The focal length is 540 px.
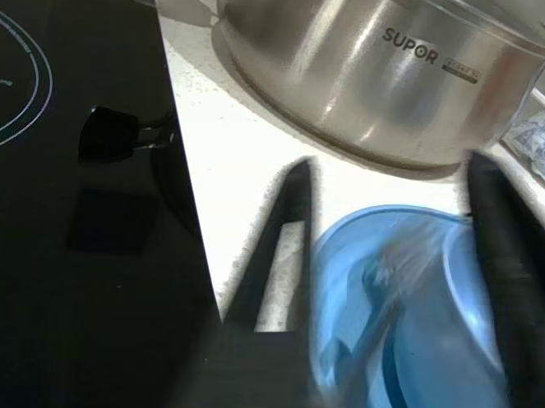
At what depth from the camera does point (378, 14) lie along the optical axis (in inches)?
12.42

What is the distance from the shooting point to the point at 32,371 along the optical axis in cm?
16.5

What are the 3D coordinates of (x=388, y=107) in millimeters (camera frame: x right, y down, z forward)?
(77, -64, 344)

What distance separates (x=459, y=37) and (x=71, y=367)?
0.903 feet

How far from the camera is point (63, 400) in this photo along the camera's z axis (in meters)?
0.163

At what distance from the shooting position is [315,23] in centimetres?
33.2

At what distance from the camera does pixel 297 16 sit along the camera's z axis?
0.337m

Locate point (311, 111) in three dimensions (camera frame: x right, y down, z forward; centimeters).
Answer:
(2.8, -6.2, 35.6)

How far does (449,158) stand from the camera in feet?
1.256

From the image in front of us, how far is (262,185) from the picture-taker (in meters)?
0.297

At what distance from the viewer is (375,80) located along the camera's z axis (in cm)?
33.6
